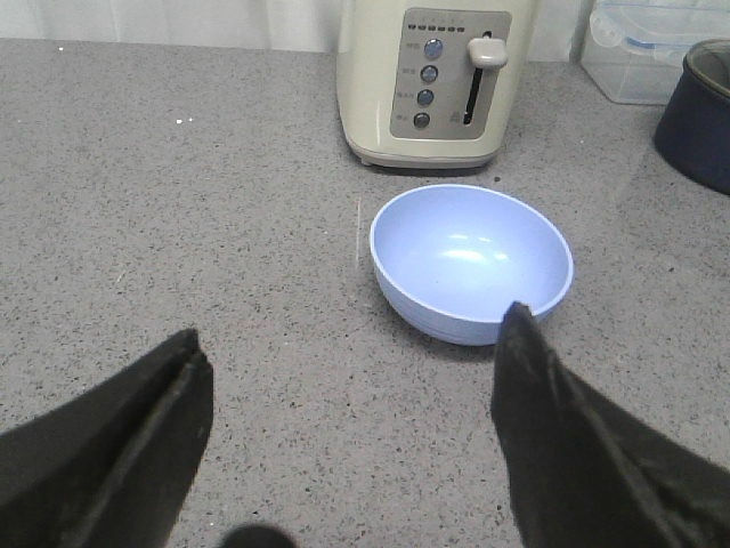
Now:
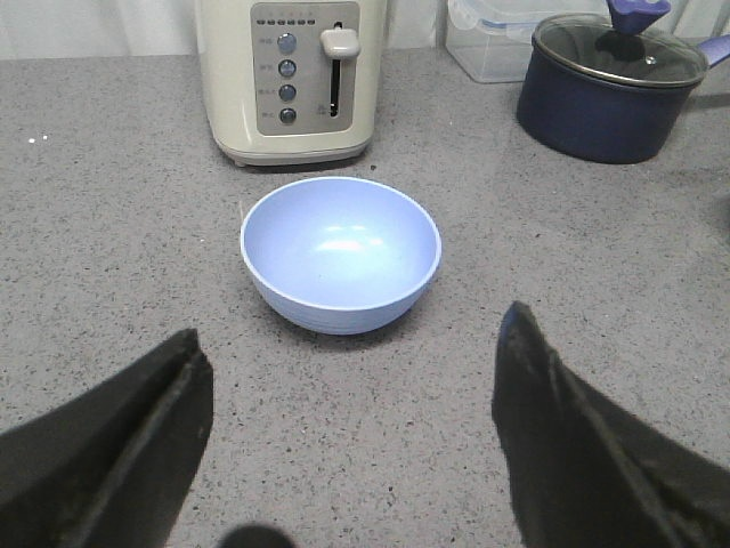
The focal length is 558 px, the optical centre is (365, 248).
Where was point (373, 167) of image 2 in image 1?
[497, 179]
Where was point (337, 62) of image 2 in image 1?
[479, 71]
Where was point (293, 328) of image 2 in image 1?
[409, 329]
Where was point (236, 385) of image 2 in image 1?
[351, 377]
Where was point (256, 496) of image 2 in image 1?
[365, 489]
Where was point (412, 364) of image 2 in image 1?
hidden
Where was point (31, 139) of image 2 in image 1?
[178, 120]
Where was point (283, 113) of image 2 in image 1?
[417, 117]
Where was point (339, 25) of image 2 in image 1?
[488, 34]
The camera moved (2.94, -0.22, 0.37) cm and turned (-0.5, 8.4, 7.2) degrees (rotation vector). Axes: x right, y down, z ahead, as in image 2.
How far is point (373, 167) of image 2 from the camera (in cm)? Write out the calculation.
Same point in image 1: (497, 179)
Lens distortion: small
Corrected for the turn = (497, 179) rotated by (0.5, -8.4, -7.2) degrees = (404, 165)
Parallax in x = 404 − 373 = 31 px
Pixels from centre = 404 − 365 = 39 px
Depth = (focal length × move right − pixels from centre × move ahead) / parallax = (558 × 2.94 − 39 × 0.37) / 31 = (1640.52 − 14.43) / 31 = 1626.09 / 31 = 52.5 cm
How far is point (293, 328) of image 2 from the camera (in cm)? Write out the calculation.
Same point in image 1: (409, 329)
Lens distortion: small
Corrected for the turn = (409, 329) rotated by (0.5, -8.4, -7.2) degrees = (337, 323)
Parallax in x = 337 − 293 = 44 px
Pixels from centre = 337 − 365 = -28 px
Depth = (focal length × move right − pixels from centre × move ahead) / parallax = (558 × 2.94 − (-28) × 0.37) / 44 = (1640.52 − (-10.36)) / 44 = 1650.88 / 44 = 37.5 cm
